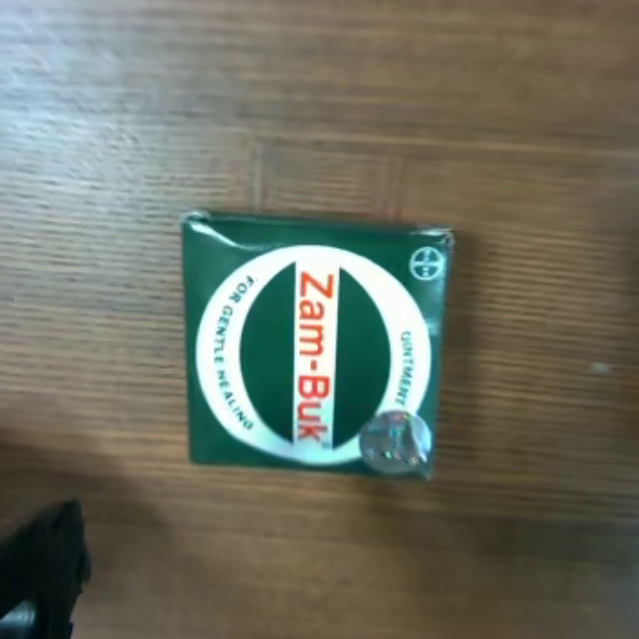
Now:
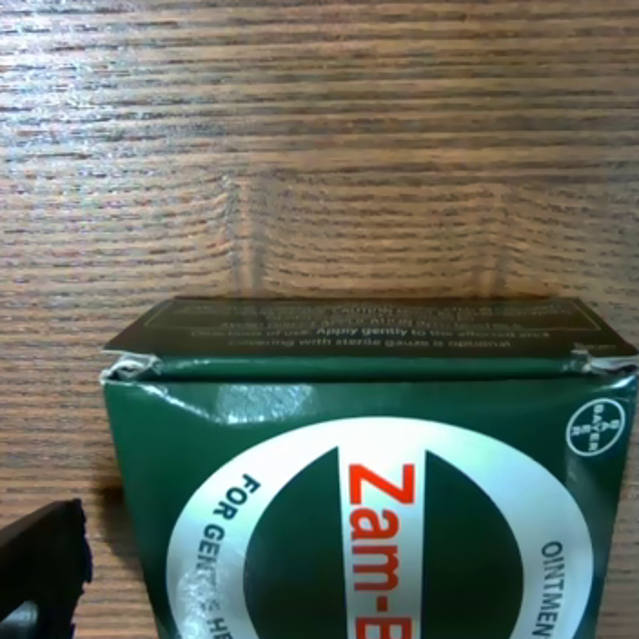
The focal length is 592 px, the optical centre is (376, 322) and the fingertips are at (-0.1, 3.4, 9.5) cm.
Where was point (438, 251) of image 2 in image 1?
[363, 192]
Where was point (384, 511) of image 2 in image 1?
[317, 302]
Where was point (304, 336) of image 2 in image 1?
[285, 216]
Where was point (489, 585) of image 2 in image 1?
[372, 356]
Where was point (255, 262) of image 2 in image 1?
[262, 190]
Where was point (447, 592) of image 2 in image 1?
[349, 358]
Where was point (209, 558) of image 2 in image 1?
[223, 328]
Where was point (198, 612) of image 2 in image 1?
[212, 365]
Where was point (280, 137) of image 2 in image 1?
[280, 120]
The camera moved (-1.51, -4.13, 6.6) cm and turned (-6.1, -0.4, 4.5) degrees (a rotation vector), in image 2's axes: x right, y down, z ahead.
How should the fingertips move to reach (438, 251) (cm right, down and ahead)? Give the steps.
In image 1: (363, 192)
Lens distortion: small
With the camera's turn undone = (363, 192) rotated by (6.1, 0.4, -4.5) degrees = (354, 126)
Disparity in y = 126 - 251 = -125 px
Pixels from centre = 126 - 322 = -196 px
Depth = (focal length × move down - pixels from centre × move ahead) / disparity = (592 × (-4.13) - (-196) × 6.6) / (-125) = (-2444.96 - (-1293.6)) / (-125) = -1151.36 / (-125) = 9.2 cm
Right of the camera = (x - centre x) × depth / focal length = (438 - 376) × 9.2 / 592 = 1.0 cm
Down from the camera = (y - centre y) × depth / focal length = (251 - 322) × 9.2 / 592 = -1.1 cm
Offset = (right, down, depth) - fingertips = (1.0, -1.1, 9.2) - (-0.1, 3.4, 9.5) = (1.1, -4.5, -0.3) cm
Between the fingers? no
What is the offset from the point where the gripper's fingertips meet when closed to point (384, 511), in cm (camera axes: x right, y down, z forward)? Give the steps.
In image 1: (317, 302)
Lens distortion: small
With the camera's turn undone = (317, 302) rotated by (6.1, 0.4, -4.5) degrees = (317, 243)
Disparity in y = 243 - 511 = -268 px
Pixels from centre = 243 - 322 = -79 px
Depth = (focal length × move down - pixels from centre × move ahead) / disparity = (592 × (-4.13) - (-79) × 6.6) / (-268) = (-2444.96 - (-521.4)) / (-268) = -1923.56 / (-268) = 7.2 cm
Right of the camera = (x - centre x) × depth / focal length = (384 - 376) × 7.2 / 592 = 0.1 cm
Down from the camera = (y - centre y) × depth / focal length = (511 - 322) × 7.2 / 592 = 2.3 cm
Offset = (right, down, depth) - fingertips = (0.1, 2.3, 7.2) - (-0.1, 3.4, 9.5) = (0.2, -1.1, -2.3) cm
Between the fingers? no
